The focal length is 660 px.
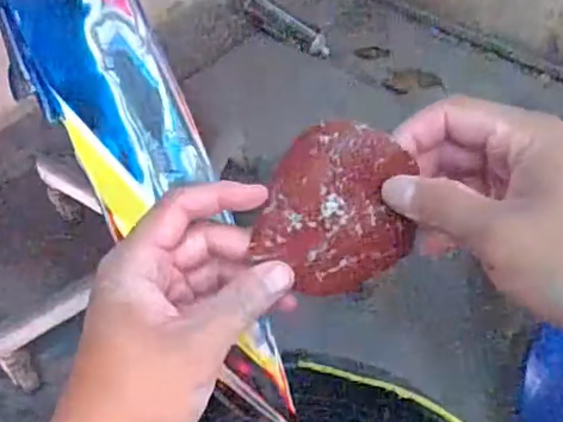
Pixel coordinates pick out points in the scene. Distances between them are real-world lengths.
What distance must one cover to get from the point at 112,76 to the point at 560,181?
32.0cm

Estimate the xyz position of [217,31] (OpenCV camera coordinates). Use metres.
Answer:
(-0.128, -0.360, 1.314)

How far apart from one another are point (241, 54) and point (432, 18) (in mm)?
406

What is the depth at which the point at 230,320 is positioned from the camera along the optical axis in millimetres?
315

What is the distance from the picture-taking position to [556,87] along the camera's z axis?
1.296 meters

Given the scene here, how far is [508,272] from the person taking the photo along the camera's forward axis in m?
0.281

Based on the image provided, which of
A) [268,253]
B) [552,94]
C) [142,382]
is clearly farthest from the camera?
[552,94]

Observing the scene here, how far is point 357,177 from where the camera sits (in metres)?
0.316

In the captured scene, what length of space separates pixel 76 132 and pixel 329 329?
48.5 cm

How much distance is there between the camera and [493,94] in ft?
4.518

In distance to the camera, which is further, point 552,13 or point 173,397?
point 552,13

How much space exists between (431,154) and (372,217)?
1.68 inches

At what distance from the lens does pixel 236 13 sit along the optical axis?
1317 millimetres

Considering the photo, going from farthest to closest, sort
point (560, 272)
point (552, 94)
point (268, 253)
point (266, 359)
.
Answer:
point (552, 94) → point (266, 359) → point (268, 253) → point (560, 272)

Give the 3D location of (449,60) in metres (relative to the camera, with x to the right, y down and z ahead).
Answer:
(0.354, -0.319, 1.395)

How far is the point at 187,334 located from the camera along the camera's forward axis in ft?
1.012

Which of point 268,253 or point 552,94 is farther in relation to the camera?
point 552,94

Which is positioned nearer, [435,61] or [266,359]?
[266,359]

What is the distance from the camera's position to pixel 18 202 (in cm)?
115.5

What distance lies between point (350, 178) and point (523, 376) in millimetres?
525

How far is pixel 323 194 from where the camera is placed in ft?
1.054

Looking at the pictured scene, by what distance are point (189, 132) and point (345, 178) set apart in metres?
0.195

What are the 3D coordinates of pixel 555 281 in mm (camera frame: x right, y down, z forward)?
(110, 28, 270)
